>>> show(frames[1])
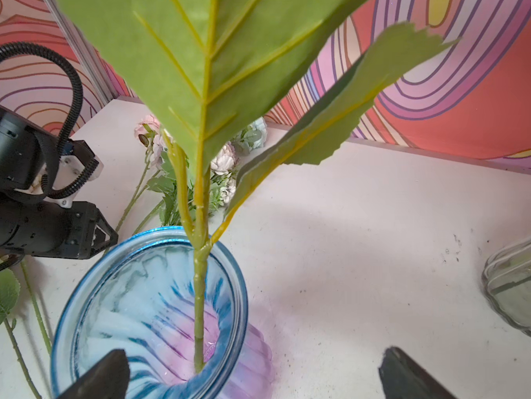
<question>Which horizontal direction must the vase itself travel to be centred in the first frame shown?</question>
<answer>right</answer>
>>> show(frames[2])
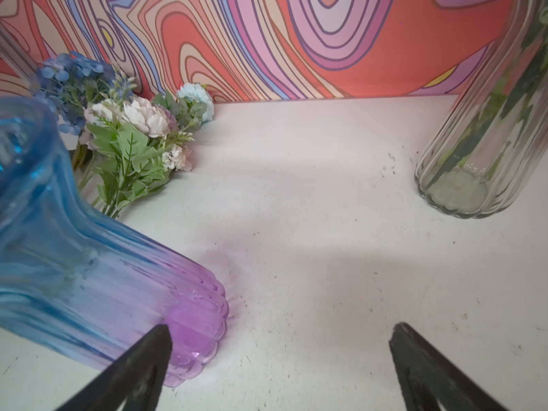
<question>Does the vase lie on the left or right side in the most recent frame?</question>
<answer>right</answer>
